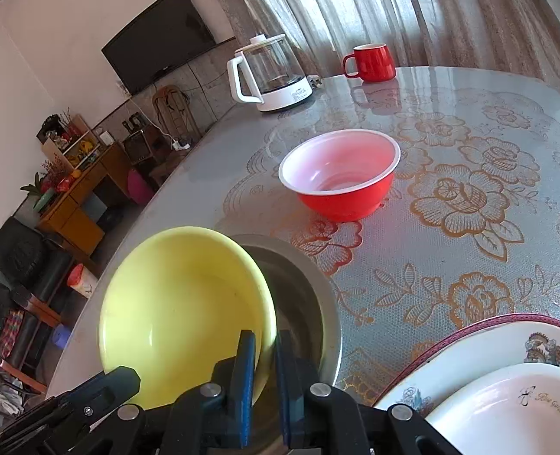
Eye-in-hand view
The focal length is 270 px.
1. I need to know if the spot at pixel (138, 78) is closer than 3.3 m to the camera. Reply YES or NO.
YES
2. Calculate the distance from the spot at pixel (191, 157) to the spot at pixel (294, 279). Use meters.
Approx. 0.477 m
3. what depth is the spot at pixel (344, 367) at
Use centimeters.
Approx. 15.5 cm
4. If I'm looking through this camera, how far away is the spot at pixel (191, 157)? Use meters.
Approx. 0.553 m
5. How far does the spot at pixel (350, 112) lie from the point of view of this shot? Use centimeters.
Approx. 43.4 cm
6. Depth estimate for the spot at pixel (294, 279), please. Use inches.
Approx. 6.5 in
